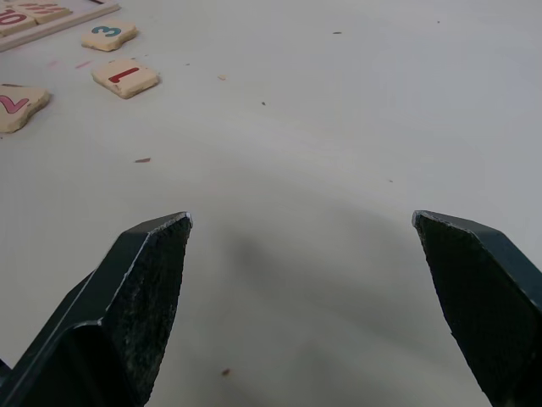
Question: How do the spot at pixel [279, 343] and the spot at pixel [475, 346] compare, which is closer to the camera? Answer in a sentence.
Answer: I'd say the spot at pixel [475, 346].

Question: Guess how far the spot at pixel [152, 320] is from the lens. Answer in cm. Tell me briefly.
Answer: Depth: 7.1 cm.

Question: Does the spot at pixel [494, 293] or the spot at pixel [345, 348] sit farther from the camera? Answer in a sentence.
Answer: It's the spot at pixel [345, 348].

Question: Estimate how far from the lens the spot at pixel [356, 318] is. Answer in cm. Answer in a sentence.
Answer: That's 10.8 cm.

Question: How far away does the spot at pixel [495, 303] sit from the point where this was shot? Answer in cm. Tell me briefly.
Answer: 6.5 cm.

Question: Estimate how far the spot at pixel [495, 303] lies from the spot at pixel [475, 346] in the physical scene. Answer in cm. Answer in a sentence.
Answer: My estimate is 1.3 cm.

